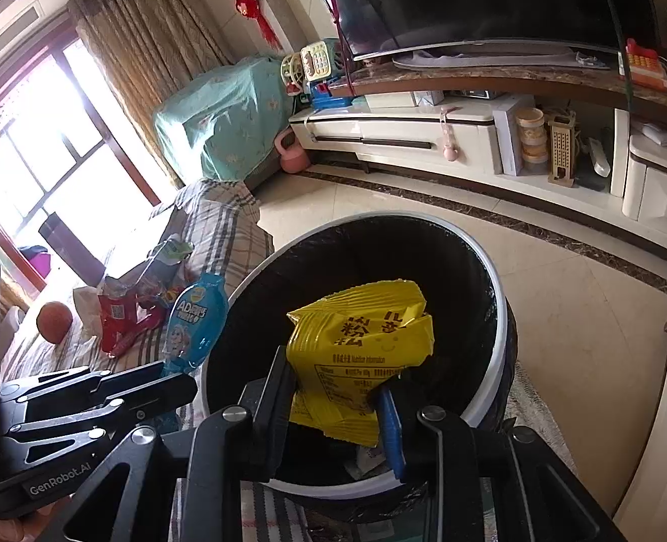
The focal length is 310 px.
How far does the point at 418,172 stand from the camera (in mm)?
1134

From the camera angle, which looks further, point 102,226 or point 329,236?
point 102,226

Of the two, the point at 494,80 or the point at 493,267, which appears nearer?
the point at 493,267

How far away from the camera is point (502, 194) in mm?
876

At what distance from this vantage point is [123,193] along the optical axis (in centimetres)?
273.3

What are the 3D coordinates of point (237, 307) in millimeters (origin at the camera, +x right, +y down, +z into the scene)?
(-74, 29, 232)

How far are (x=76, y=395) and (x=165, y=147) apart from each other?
2.219 meters

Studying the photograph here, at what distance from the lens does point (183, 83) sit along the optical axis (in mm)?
1854

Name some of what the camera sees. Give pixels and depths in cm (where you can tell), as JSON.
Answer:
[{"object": "orange ball", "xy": [54, 320]}, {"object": "bin", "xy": [503, 327], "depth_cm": 12.8}, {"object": "blue wrapper", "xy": [194, 327], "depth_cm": 15.4}, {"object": "yellow wrapper", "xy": [357, 342], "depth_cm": 9.6}]

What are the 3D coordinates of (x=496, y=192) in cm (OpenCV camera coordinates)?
(53.5, -25.9, 89.3)

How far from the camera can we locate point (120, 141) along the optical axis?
71.70 inches

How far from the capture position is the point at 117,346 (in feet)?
0.919

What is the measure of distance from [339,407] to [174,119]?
204.7 centimetres

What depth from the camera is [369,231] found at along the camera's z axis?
23.6cm

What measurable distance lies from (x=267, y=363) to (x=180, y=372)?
0.102 m

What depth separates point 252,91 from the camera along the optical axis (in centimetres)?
142.6

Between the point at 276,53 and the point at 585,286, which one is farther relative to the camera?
the point at 276,53

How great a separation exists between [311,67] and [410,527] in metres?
1.604
